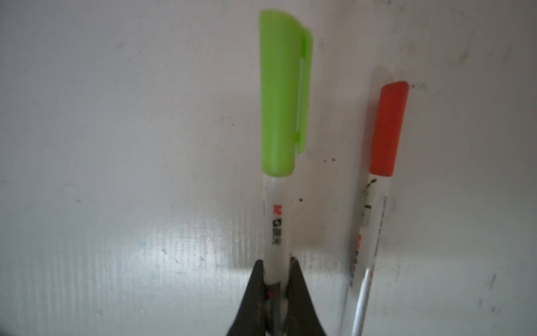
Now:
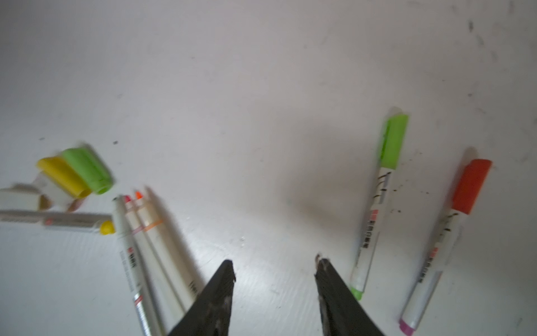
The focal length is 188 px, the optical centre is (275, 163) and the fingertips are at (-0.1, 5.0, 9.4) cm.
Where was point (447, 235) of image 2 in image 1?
[369, 214]
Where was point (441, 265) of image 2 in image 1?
[370, 259]
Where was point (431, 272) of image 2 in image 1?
[360, 273]
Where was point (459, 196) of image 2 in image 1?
[375, 152]
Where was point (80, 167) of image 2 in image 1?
out of view
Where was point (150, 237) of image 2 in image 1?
out of view
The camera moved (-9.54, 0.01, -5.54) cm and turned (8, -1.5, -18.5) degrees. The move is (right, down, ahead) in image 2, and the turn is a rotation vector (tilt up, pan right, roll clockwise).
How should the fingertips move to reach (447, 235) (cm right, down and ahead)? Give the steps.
In image 1: (369, 214)
Lens distortion: small
Corrected for the turn = (369, 214) rotated by (-8, 1.5, 18.5) degrees = (354, 275)
Parallax in x = 354 - 447 = -93 px
Pixels from centre = 354 - 275 = 79 px
Depth = (focal length × move right - pixels from centre × move ahead) / parallax = (188 × (-9.54) - 79 × (-5.54)) / (-93) = (-1793.52 - (-437.66)) / (-93) = -1355.86 / (-93) = 14.6 cm
Right of the camera ≈ 13.3 cm
Down from the camera ≈ 5.2 cm
From the fingertips = (right, down, depth) - fingertips = (13.3, 5.2, 14.6) - (-0.1, 5.0, 9.4) = (13.4, 0.2, 5.2) cm
Would the fingertips close on that exact spot? no
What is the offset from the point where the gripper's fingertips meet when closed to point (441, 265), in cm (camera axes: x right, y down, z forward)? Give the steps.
In image 1: (370, 259)
Lens distortion: small
Corrected for the turn = (370, 259) rotated by (-8, 1.5, 18.5) degrees = (342, 326)
Parallax in x = 342 - 441 = -99 px
Pixels from centre = 342 - 275 = 67 px
Depth = (focal length × move right - pixels from centre × move ahead) / parallax = (188 × (-9.54) - 67 × (-5.54)) / (-99) = (-1793.52 - (-371.18)) / (-99) = -1422.34 / (-99) = 14.4 cm
Right of the camera ≈ 12.7 cm
Down from the camera ≈ 7.4 cm
From the fingertips = (right, down, depth) - fingertips = (12.7, 7.4, 14.4) - (-0.1, 5.0, 9.4) = (12.8, 2.4, 5.0) cm
Would the fingertips close on that exact spot? no
